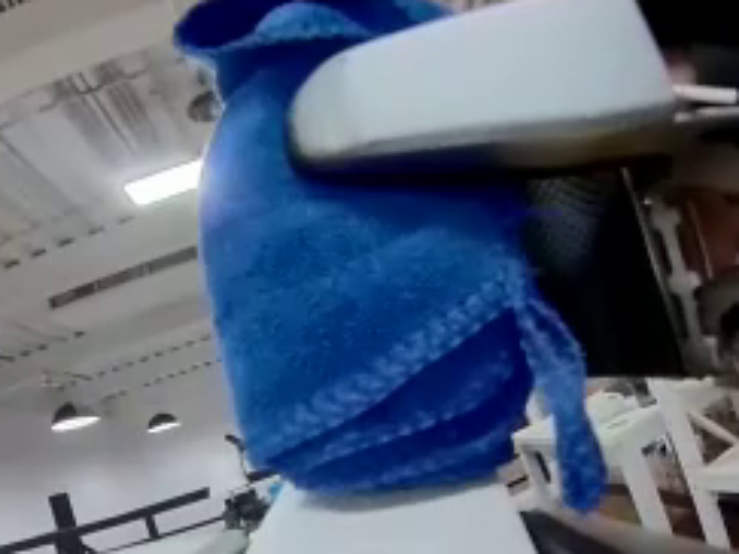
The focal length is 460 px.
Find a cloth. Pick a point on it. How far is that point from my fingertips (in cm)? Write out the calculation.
Where the fingertips would meet: pixel (402, 518), depth ≈ 11.0 cm
Cloth: pixel (387, 333), depth ≈ 9.9 cm
Ahead = object depth − fingertip depth = 9.9 − 11.0 = -1.1 cm
Right of the fingertips ≈ -0.4 cm
Down from the fingertips ≈ -4.8 cm
Total distance = √(ahead² + right² + down²) = √((-1.1)² + (-0.4)² + (-4.8)²) = 4.9 cm
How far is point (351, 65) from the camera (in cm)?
9.7
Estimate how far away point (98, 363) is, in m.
4.005
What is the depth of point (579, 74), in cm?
8.9
